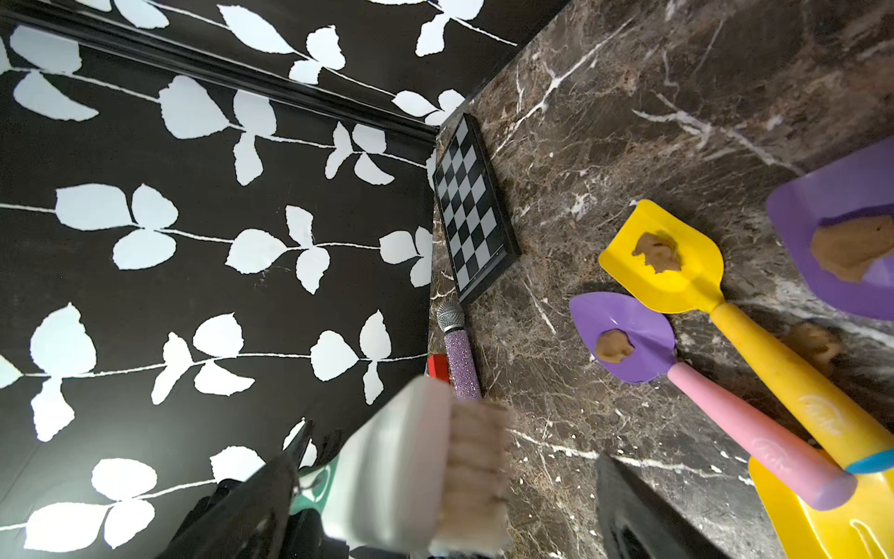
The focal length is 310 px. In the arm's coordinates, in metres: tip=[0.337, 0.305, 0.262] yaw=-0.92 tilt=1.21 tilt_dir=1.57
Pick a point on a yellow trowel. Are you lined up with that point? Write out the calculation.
Yellow trowel: pixel (805, 400)
Where the gripper would land if lowered vertically: (776, 403)
Error right in the image ≈ 0.014 m
Error up in the image ≈ 0.005 m
Image right, in the arm's axes = (cos(yaw), sin(yaw)) = (cos(-0.92), sin(-0.92)) = (0.606, -0.796)
Image up, in the arm's axes = (-sin(yaw), cos(yaw)) = (0.796, 0.606)
Move = error right × image right + error up × image up = 0.014 × (0.606, -0.796) + 0.005 × (0.796, 0.606) = (0.012, -0.008) m
New position = tip + move = (0.337, 0.305) + (0.012, -0.008) = (0.349, 0.297) m
Length of the move = √(0.012² + (-0.008)²) = 0.014 m
Lined up (within 0.02 m)? 0.014 < 0.02, so yes
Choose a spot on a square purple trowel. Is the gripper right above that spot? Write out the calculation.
Square purple trowel: pixel (805, 206)
Where the gripper would land if lowered vertically: (776, 403)
Error right in the image ≈ 0.021 m
Error up in the image ≈ 0.111 m
Image right, in the arm's axes = (cos(yaw), sin(yaw)) = (cos(-0.92), sin(-0.92)) = (0.606, -0.796)
Image up, in the arm's axes = (-sin(yaw), cos(yaw)) = (0.796, 0.606)
Move = error right × image right + error up × image up = 0.021 × (0.606, -0.796) + 0.111 × (0.796, 0.606) = (0.101, 0.051) m
New position = tip + move = (0.337, 0.305) + (0.101, 0.051) = (0.438, 0.356) m
Length of the move = √(0.101² + 0.051²) = 0.113 m
Lined up (within 0.02 m)? 0.113 ≥ 0.02, so no
